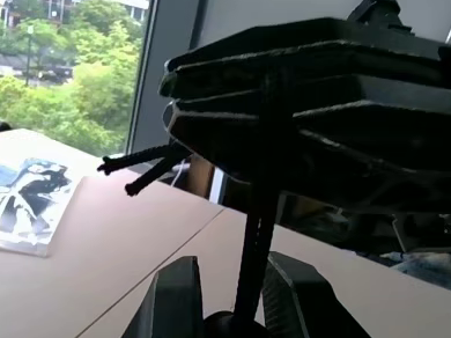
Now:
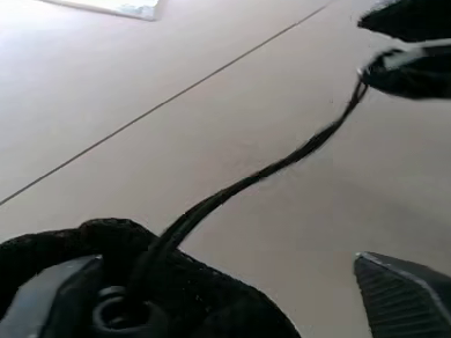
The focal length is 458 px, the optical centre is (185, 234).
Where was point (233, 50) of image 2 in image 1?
[119, 286]
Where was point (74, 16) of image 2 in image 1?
out of view
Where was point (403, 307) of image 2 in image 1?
on the gripper
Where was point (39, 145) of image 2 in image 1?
out of view
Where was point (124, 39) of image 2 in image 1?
[18, 282]
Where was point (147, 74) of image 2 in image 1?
[38, 324]
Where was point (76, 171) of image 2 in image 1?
out of view
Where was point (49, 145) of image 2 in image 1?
out of view
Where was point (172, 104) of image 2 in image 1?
out of view
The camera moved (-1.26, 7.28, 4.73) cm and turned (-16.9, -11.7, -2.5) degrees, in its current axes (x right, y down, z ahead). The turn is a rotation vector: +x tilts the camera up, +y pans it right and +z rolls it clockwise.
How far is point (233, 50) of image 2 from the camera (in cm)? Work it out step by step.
In image 1: (119, 286)
Lens distortion: small
With the camera's turn undone = (119, 286) rotated by (16.9, 11.7, 2.5) degrees = (214, 149)
Disparity in y = 149 − 50 = 99 px
Pixels from centre = 149 − 234 = -85 px
Depth = (focal length × move down − pixels from centre × move ahead) ÷ disparity = (458 × 7.28 − (-85) × 4.73) ÷ 99 = (3334.24 − (-402.05)) ÷ 99 = 3736.29 ÷ 99 = 37.7 cm
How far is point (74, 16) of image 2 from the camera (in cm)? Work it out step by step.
In image 1: out of view, so can't triangulate
Depth ≈ 38.4 cm
